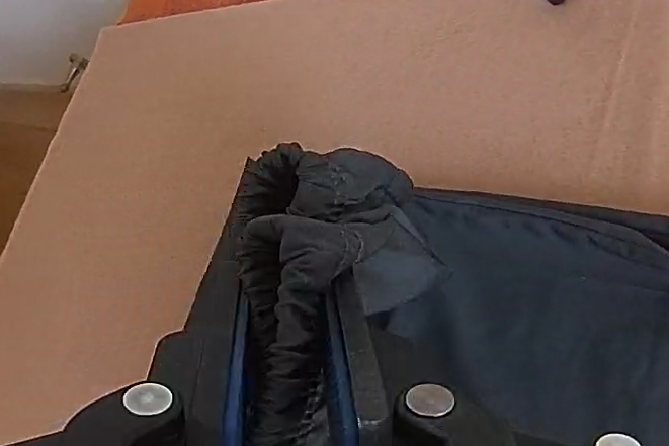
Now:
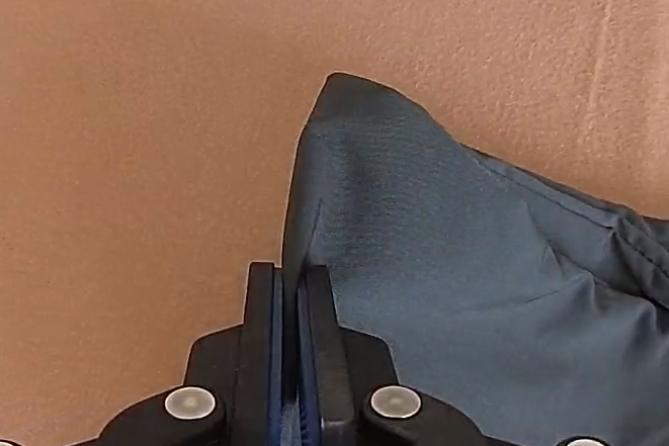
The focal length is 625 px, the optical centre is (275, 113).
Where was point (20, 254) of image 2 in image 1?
[166, 288]
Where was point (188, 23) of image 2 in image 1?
[316, 97]
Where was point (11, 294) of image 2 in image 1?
[155, 322]
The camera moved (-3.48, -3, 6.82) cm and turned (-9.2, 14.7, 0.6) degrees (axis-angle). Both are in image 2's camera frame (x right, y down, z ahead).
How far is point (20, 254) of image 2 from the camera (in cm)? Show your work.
Same point in image 1: (166, 288)
Lens distortion: too large to triangulate
Depth by eye ≈ 39.1 cm
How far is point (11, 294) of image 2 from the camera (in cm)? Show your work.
Same point in image 1: (155, 322)
Lens distortion: too large to triangulate
Depth by eye ≈ 38.4 cm
